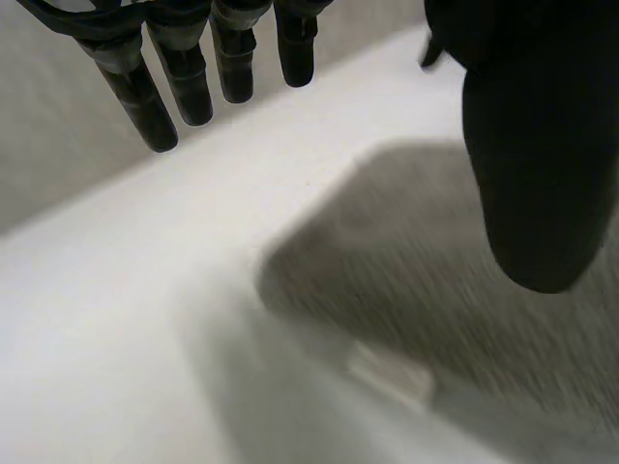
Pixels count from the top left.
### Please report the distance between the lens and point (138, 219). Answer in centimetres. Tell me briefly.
Point (138, 219) lies at roughly 41.1 cm from the camera.

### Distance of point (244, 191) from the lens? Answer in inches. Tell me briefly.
Point (244, 191) is at a depth of 15.3 in.

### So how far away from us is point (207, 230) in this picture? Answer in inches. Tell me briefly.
Point (207, 230) lies at roughly 13.8 in from the camera.

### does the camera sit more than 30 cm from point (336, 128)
yes

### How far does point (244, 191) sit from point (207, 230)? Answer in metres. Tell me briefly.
The segment joining point (207, 230) and point (244, 191) has a length of 0.062 m.

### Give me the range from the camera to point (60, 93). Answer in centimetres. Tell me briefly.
The distance between the lens and point (60, 93) is 55.7 cm.

